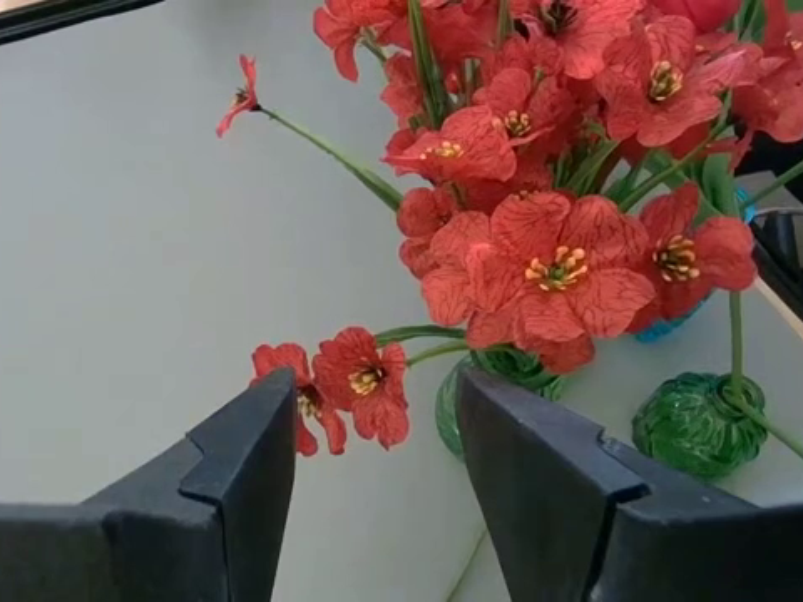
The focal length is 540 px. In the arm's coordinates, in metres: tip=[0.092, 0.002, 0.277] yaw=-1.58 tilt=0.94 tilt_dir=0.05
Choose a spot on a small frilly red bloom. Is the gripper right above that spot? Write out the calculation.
Small frilly red bloom: pixel (358, 373)
Where the gripper would land: (380, 584)
Gap right in the picture ≈ -0.004 m
Gap up in the picture ≈ 0.017 m
Picture right, in the arm's axes = (cos(yaw), sin(yaw)) = (cos(-1.58), sin(-1.58)) = (-0.009, -1.000)
Picture up, in the arm's axes = (-sin(yaw), cos(yaw)) = (1.000, -0.009)
Move = gap right * picture right + gap up * picture up = -0.004 * (-0.009, -1.000) + 0.017 * (1.000, -0.009) = (0.017, 0.004) m
New position = tip + move = (0.092, 0.002) + (0.017, 0.004) = (0.109, 0.006) m
Distance to move = sqrt(0.017^2 + 0.004^2) = 0.017 m
Lined up (within 0.02 m)? 0.017 < 0.02, so yes
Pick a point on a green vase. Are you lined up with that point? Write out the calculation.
Green vase: pixel (693, 432)
Where the gripper would land: (380, 584)
Gap right in the picture ≈ 0.194 m
Gap up in the picture ≈ 0.074 m
Picture right, in the arm's axes = (cos(yaw), sin(yaw)) = (cos(-1.58), sin(-1.58)) = (-0.009, -1.000)
Picture up, in the arm's axes = (-sin(yaw), cos(yaw)) = (1.000, -0.009)
Move = gap right * picture right + gap up * picture up = 0.194 * (-0.009, -1.000) + 0.074 * (1.000, -0.009) = (0.072, -0.195) m
New position = tip + move = (0.092, 0.002) + (0.072, -0.195) = (0.164, -0.193) m
Distance to move = sqrt(0.072^2 + (-0.195)^2) = 0.208 m
Lined up (within 0.02 m)? 0.208 >= 0.02, so no
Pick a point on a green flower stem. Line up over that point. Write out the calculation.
Green flower stem: pixel (368, 178)
Where the gripper would land: (380, 584)
Gap right in the picture ≈ 0.002 m
Gap up in the picture ≈ 0.127 m
Picture right, in the arm's axes = (cos(yaw), sin(yaw)) = (cos(-1.58), sin(-1.58)) = (-0.009, -1.000)
Picture up, in the arm's axes = (-sin(yaw), cos(yaw)) = (1.000, -0.009)
Move = gap right * picture right + gap up * picture up = 0.002 * (-0.009, -1.000) + 0.127 * (1.000, -0.009) = (0.127, -0.003) m
New position = tip + move = (0.092, 0.002) + (0.127, -0.003) = (0.219, -0.001) m
Distance to move = sqrt(0.127^2 + (-0.003)^2) = 0.127 m
Lined up already (within 0.02 m)? 0.127 >= 0.02, so no
